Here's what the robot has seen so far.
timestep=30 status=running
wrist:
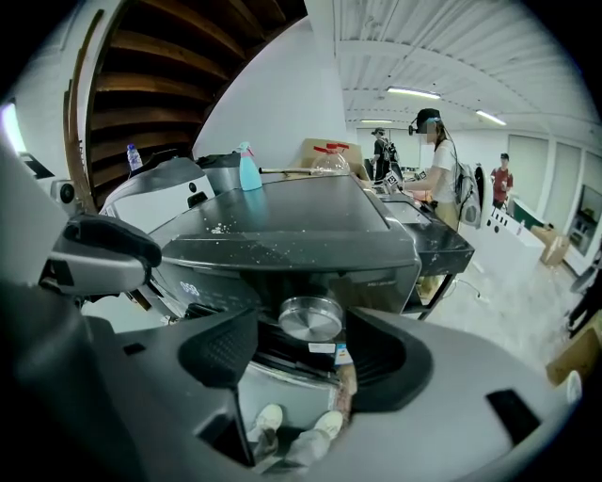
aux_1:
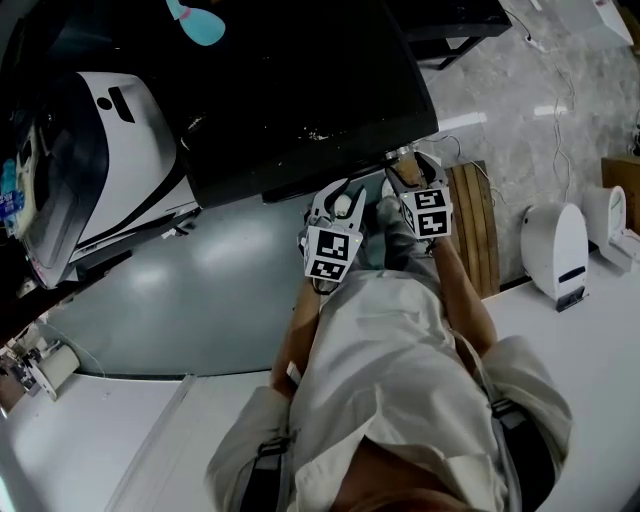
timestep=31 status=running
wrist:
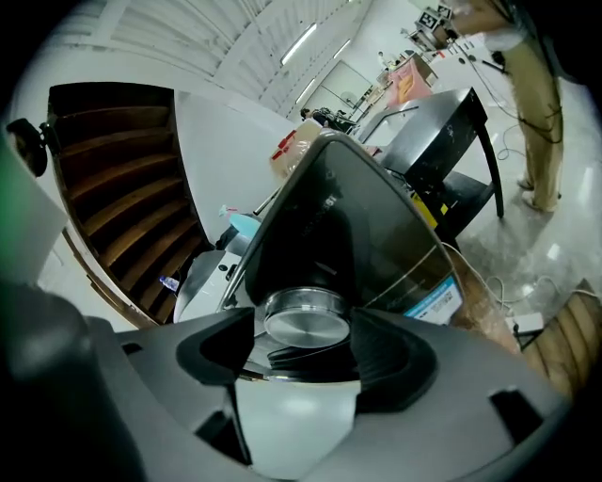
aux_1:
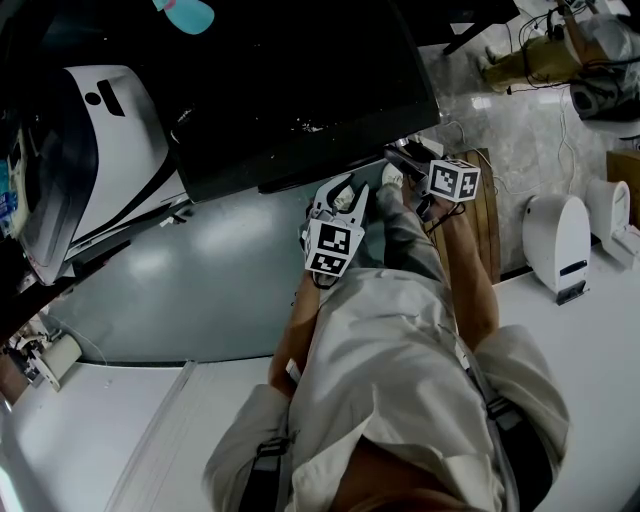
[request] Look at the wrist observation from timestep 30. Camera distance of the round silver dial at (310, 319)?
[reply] around 120 mm
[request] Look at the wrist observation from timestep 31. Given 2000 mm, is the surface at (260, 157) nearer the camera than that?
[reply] yes
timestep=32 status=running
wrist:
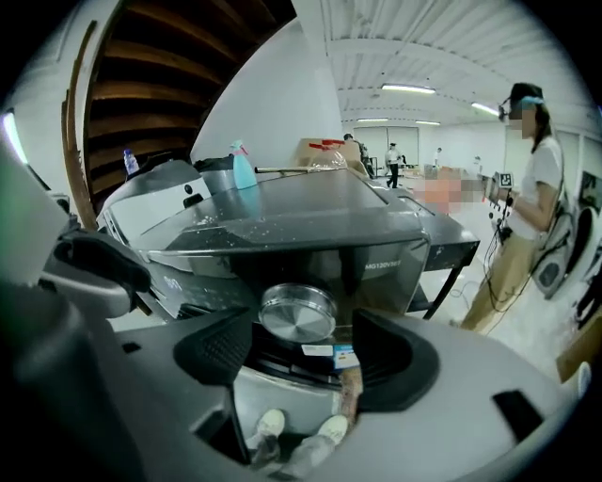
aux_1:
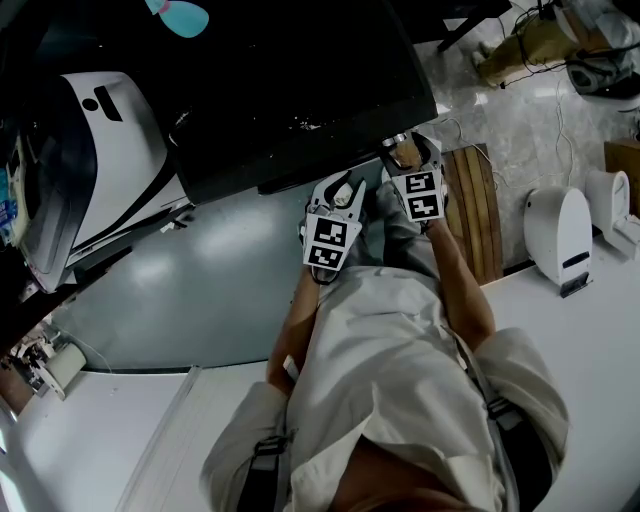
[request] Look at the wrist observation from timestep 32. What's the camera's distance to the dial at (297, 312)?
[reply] around 95 mm
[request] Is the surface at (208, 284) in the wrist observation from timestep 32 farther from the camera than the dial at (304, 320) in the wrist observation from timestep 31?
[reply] yes
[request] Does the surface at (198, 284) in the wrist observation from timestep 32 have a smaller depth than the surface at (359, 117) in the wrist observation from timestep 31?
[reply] yes
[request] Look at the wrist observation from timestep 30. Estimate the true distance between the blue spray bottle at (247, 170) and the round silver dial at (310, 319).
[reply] around 550 mm
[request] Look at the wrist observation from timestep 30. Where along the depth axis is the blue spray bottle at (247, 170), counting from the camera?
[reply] around 502 mm
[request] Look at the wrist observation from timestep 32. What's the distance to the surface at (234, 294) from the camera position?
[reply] around 123 mm
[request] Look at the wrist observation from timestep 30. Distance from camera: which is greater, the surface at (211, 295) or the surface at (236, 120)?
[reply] the surface at (236, 120)
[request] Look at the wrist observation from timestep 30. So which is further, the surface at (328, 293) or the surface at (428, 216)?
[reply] the surface at (428, 216)
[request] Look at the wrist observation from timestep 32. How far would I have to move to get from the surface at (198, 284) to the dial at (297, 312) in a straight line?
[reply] around 115 mm
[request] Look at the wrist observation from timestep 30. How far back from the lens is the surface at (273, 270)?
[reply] around 122 mm
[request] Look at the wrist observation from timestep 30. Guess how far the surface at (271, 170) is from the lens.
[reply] around 755 mm
